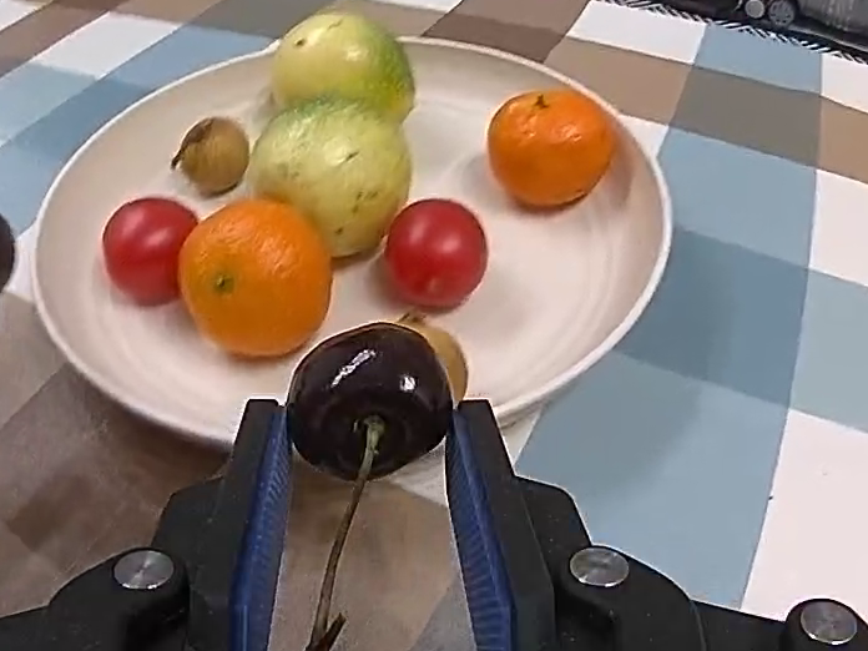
Q: Between the red tomato seen at <437, 245> and the cream round ceramic plate seen at <568, 283>, how far is it in centimeters?
A: 4.8 centimeters
Q: Could you tell me whether the red tomato seen at <437, 245> would fit into a gap 1 centimeter wide? Reply YES or NO.
A: NO
